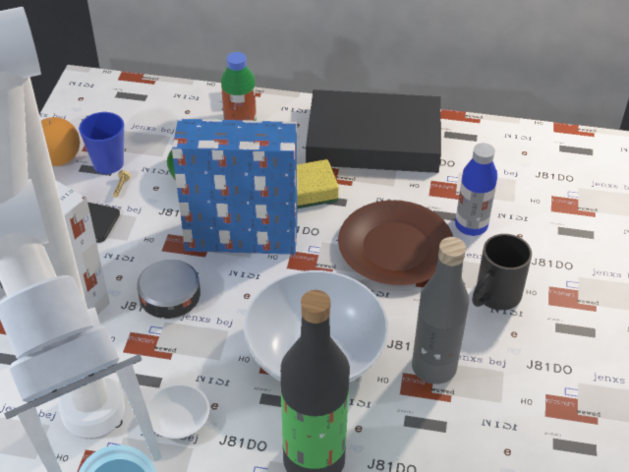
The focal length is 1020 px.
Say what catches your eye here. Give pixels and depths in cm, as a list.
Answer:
- bottle (441, 317): 122.3 cm

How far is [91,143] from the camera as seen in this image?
1.534 metres

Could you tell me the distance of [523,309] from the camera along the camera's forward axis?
1410 mm

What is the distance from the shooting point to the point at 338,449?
3.888ft

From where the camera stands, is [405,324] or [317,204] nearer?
[405,324]

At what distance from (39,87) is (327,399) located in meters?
1.954

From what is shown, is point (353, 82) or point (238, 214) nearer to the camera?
point (238, 214)

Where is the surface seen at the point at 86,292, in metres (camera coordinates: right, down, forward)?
(-0.302, 0.075, 1.353)

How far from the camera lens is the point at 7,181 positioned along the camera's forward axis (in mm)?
895

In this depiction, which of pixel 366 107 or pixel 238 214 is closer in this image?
pixel 238 214

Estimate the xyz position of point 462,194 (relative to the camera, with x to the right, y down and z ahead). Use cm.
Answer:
(21.2, -6.0, 146.3)

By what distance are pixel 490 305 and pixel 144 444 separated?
1.652 ft

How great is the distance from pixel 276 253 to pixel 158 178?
0.245m

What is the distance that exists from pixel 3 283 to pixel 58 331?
74mm

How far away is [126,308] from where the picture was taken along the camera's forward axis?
1.407m

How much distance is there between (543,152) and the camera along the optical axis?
1.631 meters

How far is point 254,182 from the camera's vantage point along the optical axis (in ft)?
4.508

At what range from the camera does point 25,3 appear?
306.6 cm
